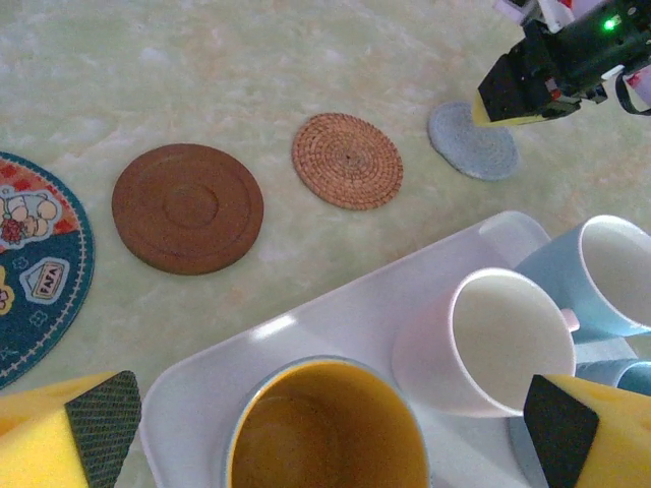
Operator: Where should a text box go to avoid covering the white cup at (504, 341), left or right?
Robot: left
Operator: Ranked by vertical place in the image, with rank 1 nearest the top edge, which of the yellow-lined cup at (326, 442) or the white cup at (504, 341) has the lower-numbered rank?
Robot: the white cup
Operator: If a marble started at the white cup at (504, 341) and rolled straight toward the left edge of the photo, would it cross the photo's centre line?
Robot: yes
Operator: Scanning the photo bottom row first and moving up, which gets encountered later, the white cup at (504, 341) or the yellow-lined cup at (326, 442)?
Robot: the white cup
